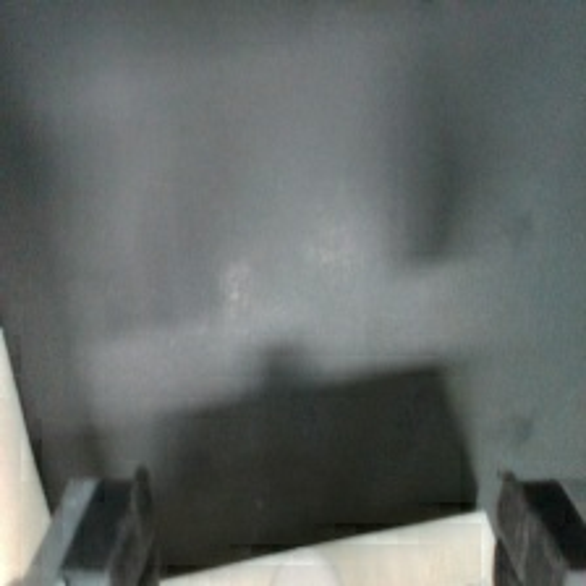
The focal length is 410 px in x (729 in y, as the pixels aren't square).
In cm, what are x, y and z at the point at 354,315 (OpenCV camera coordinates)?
(1.4, 0.4, 10.0)

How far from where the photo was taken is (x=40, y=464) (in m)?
0.10

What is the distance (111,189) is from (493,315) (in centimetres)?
9.1

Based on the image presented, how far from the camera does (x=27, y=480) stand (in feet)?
0.33

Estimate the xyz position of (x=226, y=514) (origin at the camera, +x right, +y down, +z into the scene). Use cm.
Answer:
(-2.0, 3.5, 11.6)

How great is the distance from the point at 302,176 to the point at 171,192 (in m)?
0.03

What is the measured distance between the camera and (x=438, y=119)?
0.287 ft

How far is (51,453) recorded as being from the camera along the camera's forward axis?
103 mm

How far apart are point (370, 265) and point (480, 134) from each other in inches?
1.11

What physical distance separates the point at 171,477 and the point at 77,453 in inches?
0.90

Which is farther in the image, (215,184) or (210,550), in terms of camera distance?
(210,550)

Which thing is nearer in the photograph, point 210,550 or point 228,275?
point 228,275

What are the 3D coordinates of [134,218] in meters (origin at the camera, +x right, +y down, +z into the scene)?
(-0.034, -0.008, 0.087)

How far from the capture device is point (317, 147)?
87 millimetres

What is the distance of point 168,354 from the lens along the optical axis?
98 millimetres

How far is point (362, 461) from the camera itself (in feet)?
0.38

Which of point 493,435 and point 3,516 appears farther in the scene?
point 493,435

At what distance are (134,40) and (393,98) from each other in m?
0.05

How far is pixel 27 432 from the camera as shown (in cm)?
10.0

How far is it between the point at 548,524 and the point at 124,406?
91 mm

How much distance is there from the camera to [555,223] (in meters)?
0.10
